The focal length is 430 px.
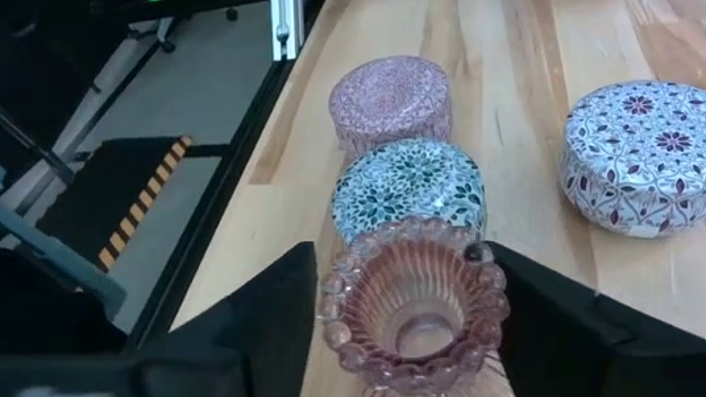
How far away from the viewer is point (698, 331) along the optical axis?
0.147 m

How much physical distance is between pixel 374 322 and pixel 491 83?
0.209 m

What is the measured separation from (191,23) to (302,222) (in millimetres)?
2826

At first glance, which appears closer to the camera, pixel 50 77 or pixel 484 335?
pixel 484 335

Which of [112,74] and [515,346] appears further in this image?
[112,74]

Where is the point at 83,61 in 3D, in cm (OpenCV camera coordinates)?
(-140.6, -71.6, 225.1)

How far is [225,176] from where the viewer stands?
0.269m

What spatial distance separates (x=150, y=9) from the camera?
1.566ft

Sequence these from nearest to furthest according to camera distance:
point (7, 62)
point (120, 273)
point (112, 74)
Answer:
point (120, 273) → point (7, 62) → point (112, 74)

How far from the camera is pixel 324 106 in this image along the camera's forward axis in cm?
28.7

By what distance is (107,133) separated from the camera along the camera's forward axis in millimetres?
2036

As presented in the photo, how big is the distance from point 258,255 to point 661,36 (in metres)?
0.265

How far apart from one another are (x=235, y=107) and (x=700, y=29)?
182.8 centimetres

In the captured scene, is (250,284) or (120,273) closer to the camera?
(250,284)

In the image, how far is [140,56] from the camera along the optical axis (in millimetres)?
2516

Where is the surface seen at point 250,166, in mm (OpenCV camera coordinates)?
(-63, -20, 268)

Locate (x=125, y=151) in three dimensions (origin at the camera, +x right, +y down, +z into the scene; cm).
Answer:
(-97.4, -20.4, 185.5)

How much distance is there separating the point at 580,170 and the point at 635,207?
0.024 metres

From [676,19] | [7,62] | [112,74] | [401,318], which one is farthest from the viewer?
[112,74]

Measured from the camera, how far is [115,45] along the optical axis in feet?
8.182

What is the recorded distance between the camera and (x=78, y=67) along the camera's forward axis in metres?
2.209

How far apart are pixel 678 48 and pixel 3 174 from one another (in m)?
2.232

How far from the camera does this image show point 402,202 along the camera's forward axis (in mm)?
166
